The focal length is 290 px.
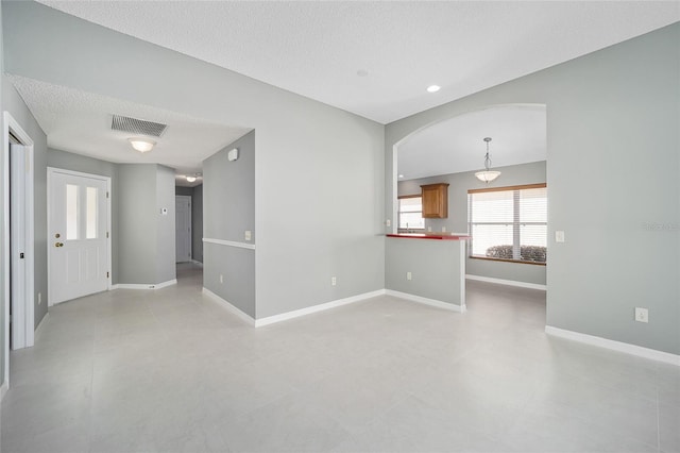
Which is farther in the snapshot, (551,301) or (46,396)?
(551,301)

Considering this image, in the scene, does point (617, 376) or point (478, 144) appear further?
point (478, 144)

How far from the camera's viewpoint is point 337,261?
4.43 meters

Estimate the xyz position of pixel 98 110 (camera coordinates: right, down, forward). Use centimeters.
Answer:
(-241, -116, 293)

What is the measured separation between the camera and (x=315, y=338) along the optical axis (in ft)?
10.4

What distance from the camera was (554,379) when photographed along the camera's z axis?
7.64 feet

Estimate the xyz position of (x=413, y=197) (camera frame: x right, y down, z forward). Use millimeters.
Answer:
(2131, -843, 8469)

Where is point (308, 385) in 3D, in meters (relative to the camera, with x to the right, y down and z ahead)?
(-0.24, 1.22, 2.25)

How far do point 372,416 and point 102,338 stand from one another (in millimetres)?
3049

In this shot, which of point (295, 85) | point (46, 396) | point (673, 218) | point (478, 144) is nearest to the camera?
point (46, 396)

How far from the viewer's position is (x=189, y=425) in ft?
5.90

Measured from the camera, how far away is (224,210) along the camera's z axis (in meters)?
4.46

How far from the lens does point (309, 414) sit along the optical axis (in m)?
1.91

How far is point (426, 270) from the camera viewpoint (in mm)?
4508

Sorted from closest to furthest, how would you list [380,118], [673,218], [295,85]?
1. [673,218]
2. [295,85]
3. [380,118]

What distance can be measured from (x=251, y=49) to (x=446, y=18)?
5.99ft

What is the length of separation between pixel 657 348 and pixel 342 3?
4.04 m

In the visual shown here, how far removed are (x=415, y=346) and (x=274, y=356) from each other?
4.58 ft

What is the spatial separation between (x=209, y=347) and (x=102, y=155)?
4066mm

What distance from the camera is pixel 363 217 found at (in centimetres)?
482

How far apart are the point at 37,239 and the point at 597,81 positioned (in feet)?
20.4

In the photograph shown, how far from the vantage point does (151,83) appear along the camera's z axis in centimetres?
281

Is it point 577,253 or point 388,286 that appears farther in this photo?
point 388,286
